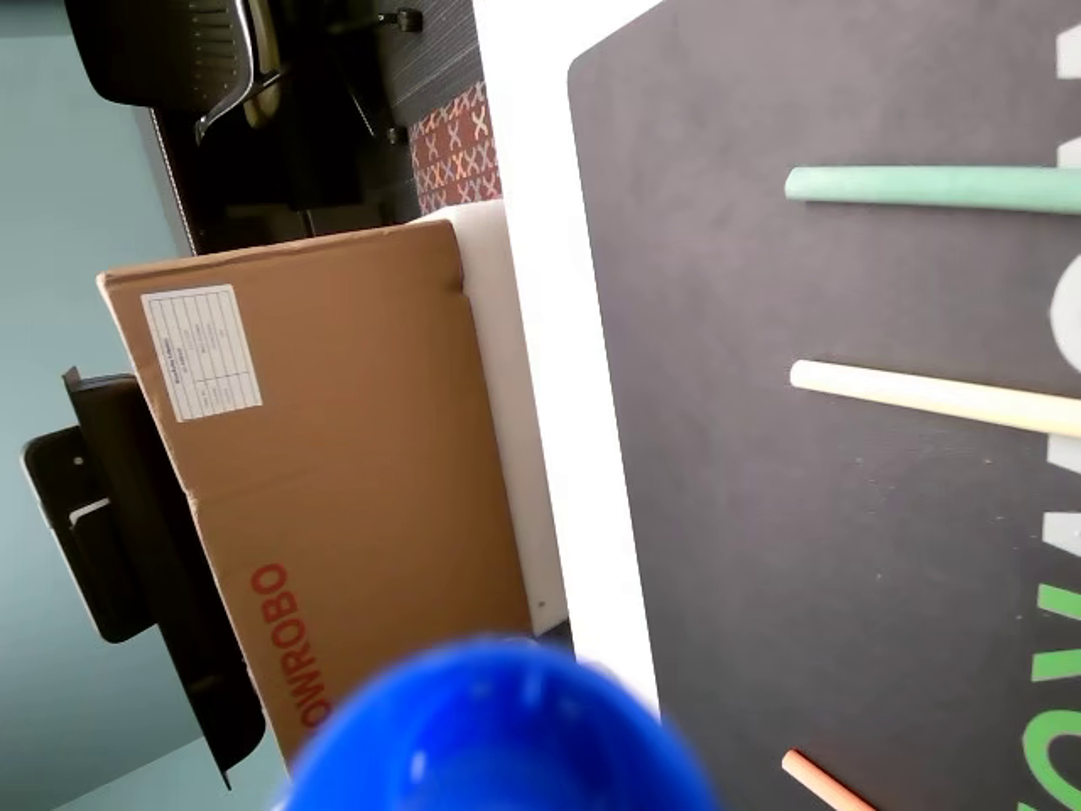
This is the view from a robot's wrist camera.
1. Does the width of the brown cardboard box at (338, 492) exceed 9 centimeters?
yes
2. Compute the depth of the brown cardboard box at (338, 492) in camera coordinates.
I'd say 42.3 centimeters.
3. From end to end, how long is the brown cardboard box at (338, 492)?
About 33.0 centimeters.
